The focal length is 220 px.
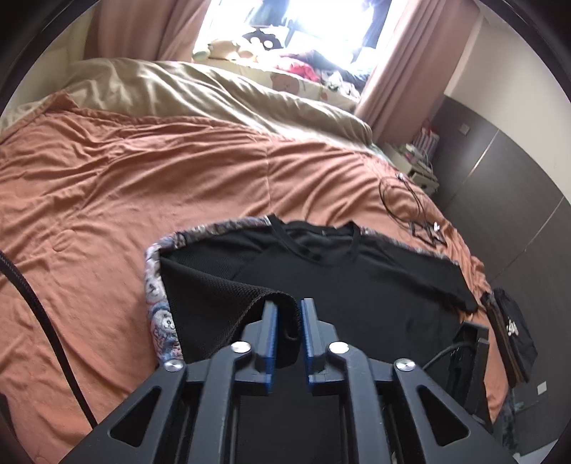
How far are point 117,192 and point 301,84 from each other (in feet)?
4.253

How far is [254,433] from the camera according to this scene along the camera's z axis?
168 millimetres

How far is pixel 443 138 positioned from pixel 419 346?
73.13 inches

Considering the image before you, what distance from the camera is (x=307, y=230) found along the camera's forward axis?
410 mm

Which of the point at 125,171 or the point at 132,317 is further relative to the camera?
the point at 125,171

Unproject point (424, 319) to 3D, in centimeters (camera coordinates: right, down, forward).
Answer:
(27.0, 14.1, 35.3)

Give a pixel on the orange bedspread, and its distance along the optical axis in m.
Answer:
[142,171], 0.357 m

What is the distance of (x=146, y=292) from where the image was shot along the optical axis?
218 millimetres

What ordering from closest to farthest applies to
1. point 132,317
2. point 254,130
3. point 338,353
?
point 338,353, point 132,317, point 254,130

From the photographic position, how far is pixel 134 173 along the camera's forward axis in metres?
0.347

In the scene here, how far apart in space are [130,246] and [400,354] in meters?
0.457

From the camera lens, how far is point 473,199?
119.7cm

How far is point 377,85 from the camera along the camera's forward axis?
1.069 metres

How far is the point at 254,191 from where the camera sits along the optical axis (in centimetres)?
44.2

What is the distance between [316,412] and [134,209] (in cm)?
41.6

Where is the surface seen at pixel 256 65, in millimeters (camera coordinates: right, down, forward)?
(-184, -1099, 972)

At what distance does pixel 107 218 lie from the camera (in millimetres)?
284

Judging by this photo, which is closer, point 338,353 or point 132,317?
point 338,353
